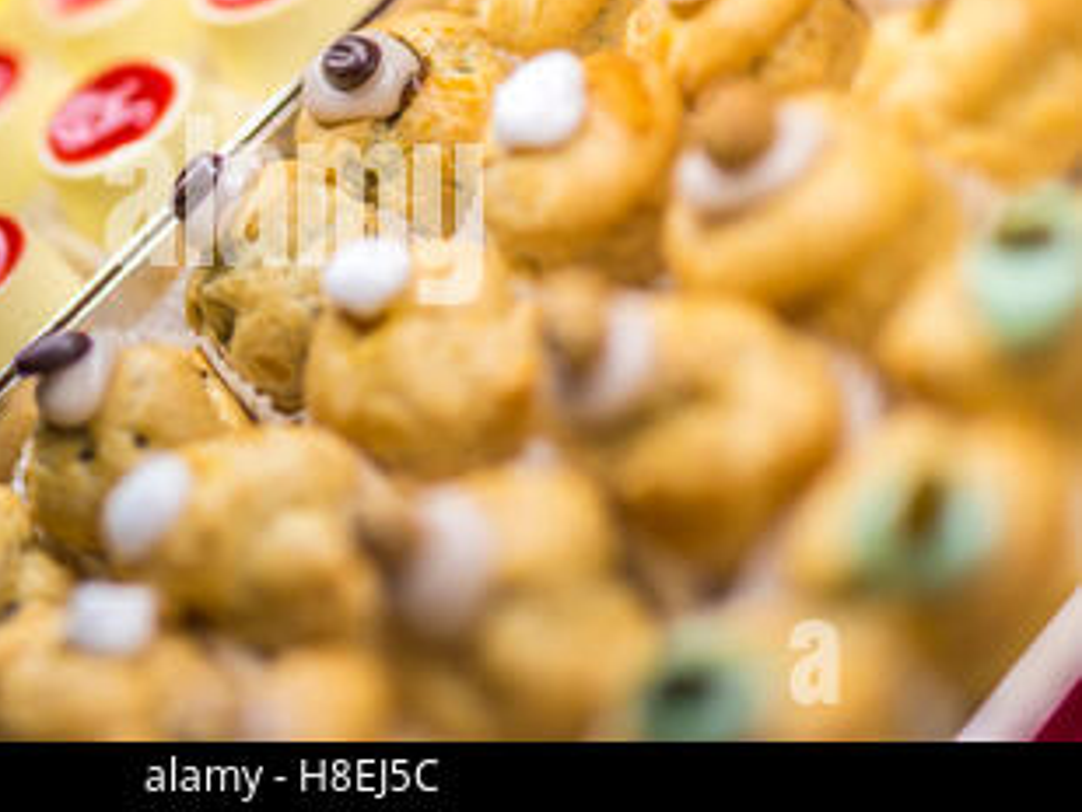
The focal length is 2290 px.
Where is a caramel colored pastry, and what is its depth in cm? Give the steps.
Pixel: (782, 680)
Edge pixels: (635, 687), (933, 680)
Size in pixels = √((933 - 635)² + (687 - 680)²) = 298 px
Actual size ≈ 3.8 cm
Depth = focal length × actual size / size in pixels = 2290 × 3.8 / 298 = 29.2 cm
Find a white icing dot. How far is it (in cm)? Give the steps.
Pixel: (145, 505)
Edge pixels: (110, 554), (176, 456)
Size in pixels = √((176 - 110)² + (554 - 456)²) = 118 px
Actual size ≈ 1.7 cm
Depth = focal length × actual size / size in pixels = 2290 × 1.7 / 118 = 33.0 cm
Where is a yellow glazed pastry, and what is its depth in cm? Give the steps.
Pixel: (691, 414)
Edge pixels: (548, 285), (789, 502)
Size in pixels = √((789 - 548)² + (502 - 285)²) = 324 px
Actual size ≈ 4.4 cm
Depth = focal length × actual size / size in pixels = 2290 × 4.4 / 324 = 31.1 cm
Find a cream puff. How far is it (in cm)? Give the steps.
Pixel: (583, 162)
Edge pixels: (572, 264), (597, 54)
Size in pixels = √((597 - 572)² + (264 - 54)²) = 211 px
Actual size ≈ 3.2 cm
Depth = focal length × actual size / size in pixels = 2290 × 3.2 / 211 = 34.7 cm
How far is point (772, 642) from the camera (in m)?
0.291
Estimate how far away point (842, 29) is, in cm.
36.0
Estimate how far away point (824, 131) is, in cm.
31.6
